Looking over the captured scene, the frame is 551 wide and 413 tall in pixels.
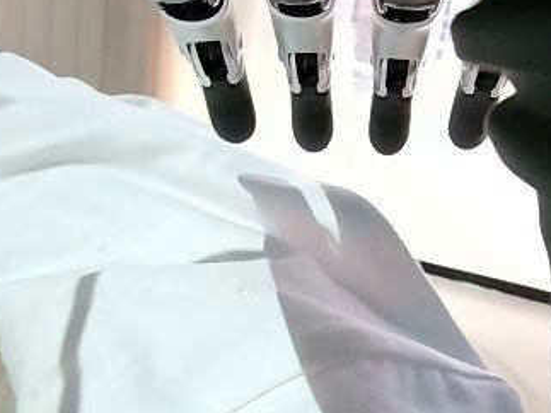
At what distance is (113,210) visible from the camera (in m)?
0.169

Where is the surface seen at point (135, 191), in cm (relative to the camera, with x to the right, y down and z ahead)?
(-4.2, -0.4, 17.3)

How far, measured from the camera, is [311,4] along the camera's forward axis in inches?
5.25

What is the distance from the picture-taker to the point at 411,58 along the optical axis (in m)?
0.145

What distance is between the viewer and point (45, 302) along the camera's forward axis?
14.3 cm

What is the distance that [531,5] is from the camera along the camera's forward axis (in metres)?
0.051

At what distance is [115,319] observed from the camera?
132 millimetres

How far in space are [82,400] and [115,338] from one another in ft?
0.057

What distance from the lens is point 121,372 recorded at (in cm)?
11.7

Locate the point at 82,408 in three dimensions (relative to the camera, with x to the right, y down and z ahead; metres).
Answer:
(-0.038, 0.041, 0.110)

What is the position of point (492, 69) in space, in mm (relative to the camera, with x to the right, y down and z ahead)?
(25, -16, 60)

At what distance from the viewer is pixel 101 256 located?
159mm

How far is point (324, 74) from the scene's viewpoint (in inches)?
6.01
